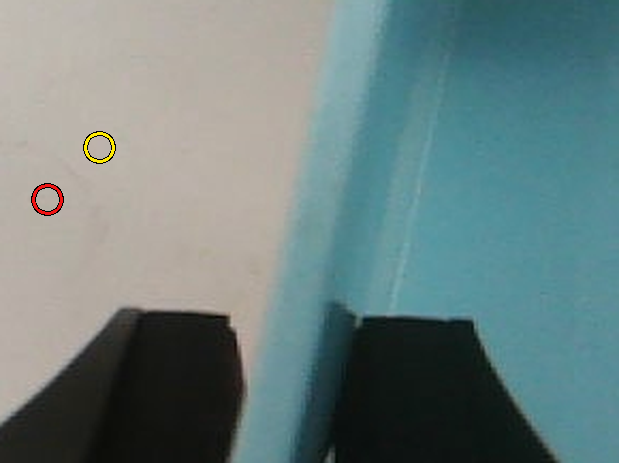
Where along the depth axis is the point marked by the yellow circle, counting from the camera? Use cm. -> Maybe 27.8 cm.
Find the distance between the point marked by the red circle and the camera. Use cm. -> 27.9 cm from the camera.
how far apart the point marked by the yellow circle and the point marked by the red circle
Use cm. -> They're about 1.9 cm apart.
